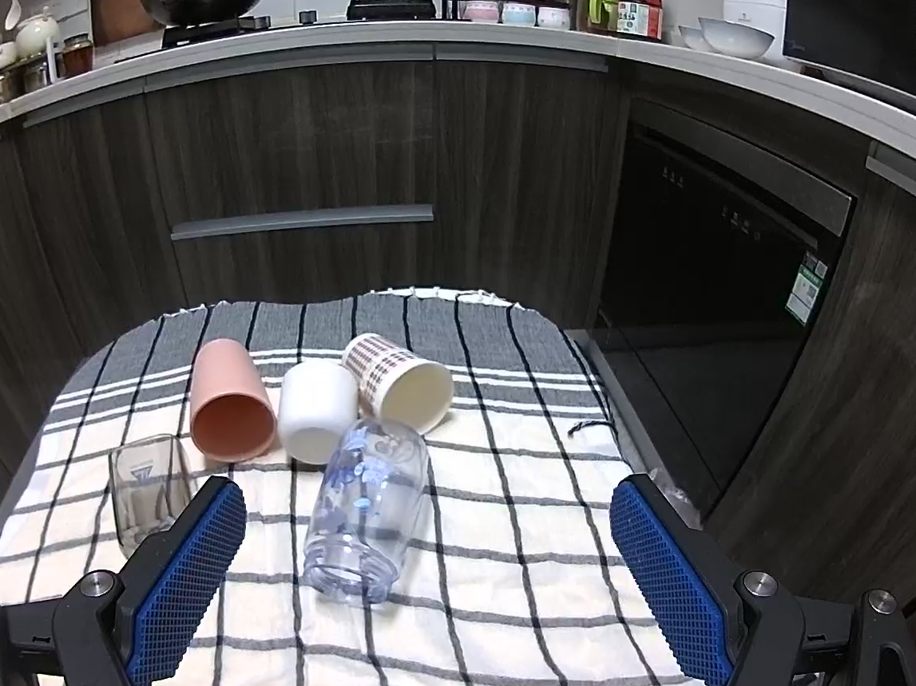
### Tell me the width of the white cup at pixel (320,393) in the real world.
Close to 2.5 in.

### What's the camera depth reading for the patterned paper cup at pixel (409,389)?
Roughly 15.7 in from the viewpoint.

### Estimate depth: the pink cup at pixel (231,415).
About 15.8 in from the camera.

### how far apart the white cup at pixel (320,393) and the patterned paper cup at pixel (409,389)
Around 2.8 in.

